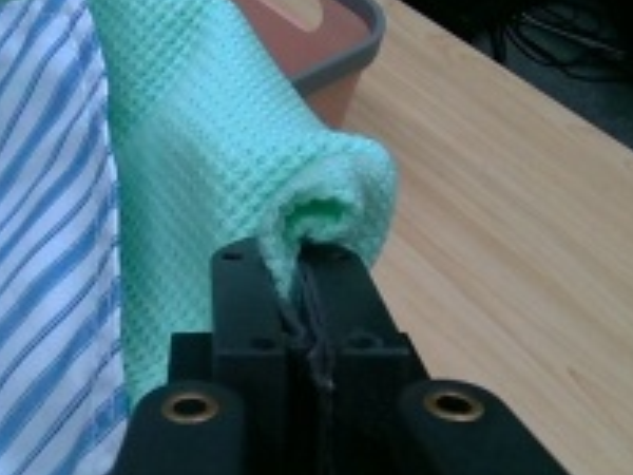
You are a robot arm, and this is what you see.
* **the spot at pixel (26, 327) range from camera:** 5.0 in
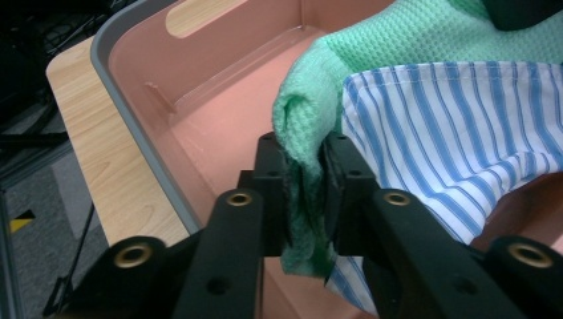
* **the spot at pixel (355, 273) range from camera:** 4.0 in
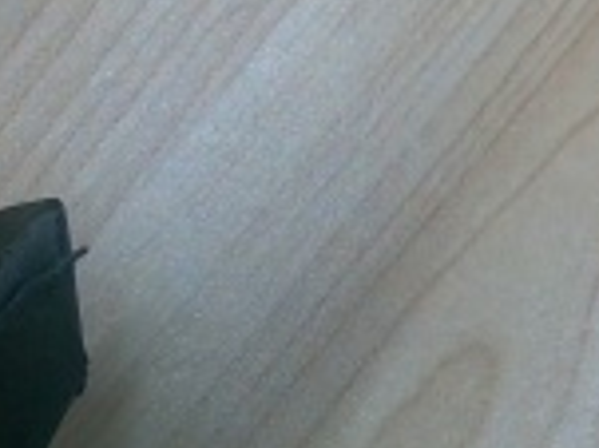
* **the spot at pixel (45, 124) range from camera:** 4.7 in
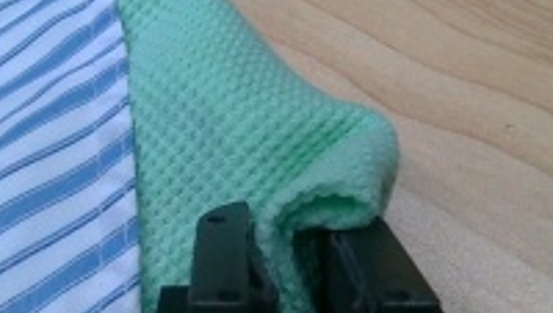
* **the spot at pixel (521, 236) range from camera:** 4.7 in
